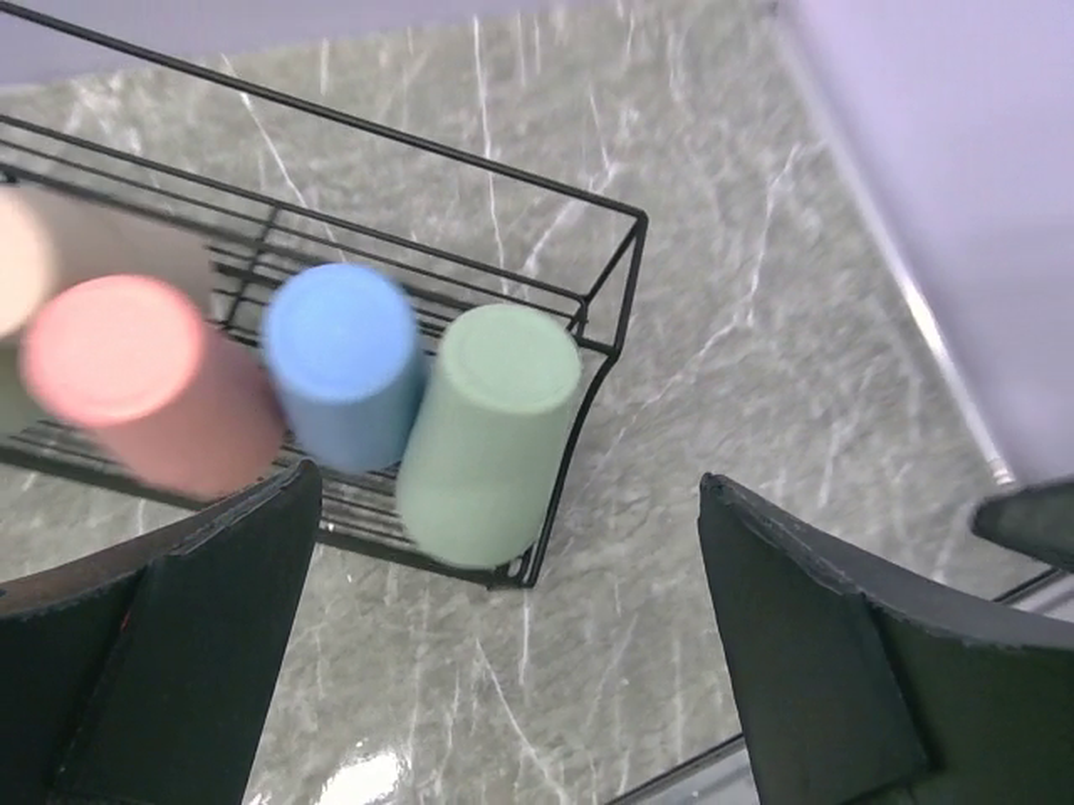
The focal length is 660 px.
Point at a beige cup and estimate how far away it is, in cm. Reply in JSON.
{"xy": [29, 254], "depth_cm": 24.6}
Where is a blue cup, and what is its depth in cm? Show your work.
Position in the image: (344, 354)
Edges: (276, 387), (422, 349)
Span in pixels = sqrt((422 - 276)**2 + (387 - 349)**2) = 151 px
Actual span ~ 6.1 cm
Distance = focal length * actual span / span in pixels = 660 * 6.1 / 151 = 26.7 cm
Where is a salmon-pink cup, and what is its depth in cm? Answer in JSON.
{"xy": [128, 361], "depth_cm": 24.7}
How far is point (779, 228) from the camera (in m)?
0.66
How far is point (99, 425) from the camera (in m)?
0.24
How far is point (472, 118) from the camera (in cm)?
62.2
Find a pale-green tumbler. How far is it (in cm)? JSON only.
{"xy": [494, 421], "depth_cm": 26.6}
